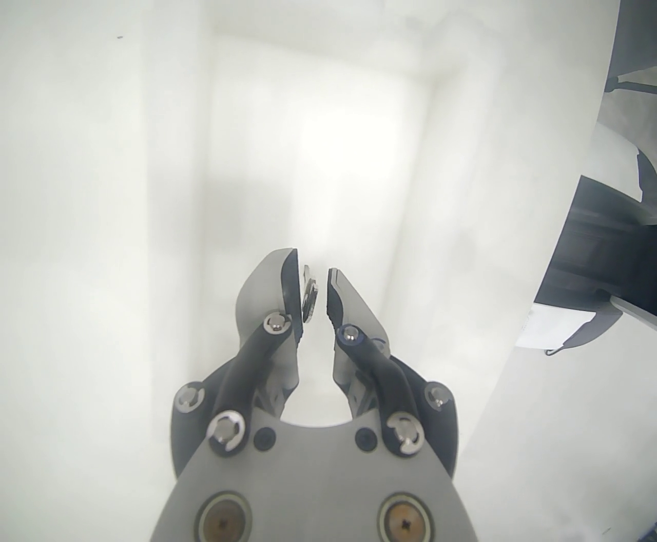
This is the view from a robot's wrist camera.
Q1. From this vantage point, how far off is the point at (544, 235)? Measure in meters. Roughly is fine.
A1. 0.19 meters

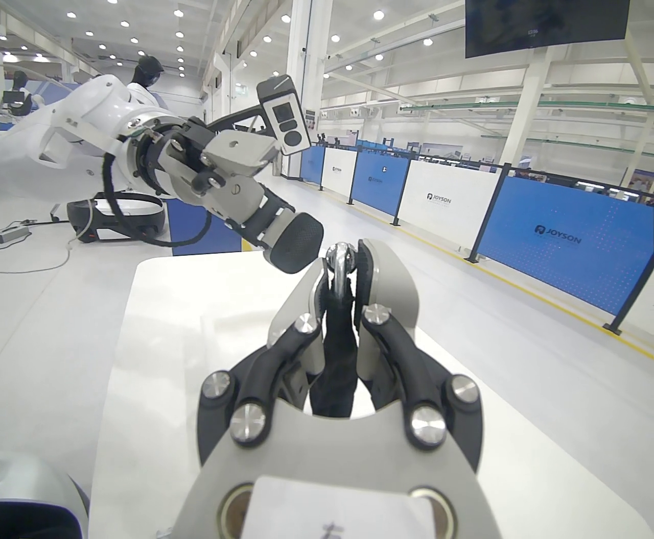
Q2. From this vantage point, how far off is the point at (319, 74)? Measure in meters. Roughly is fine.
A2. 3.95 meters

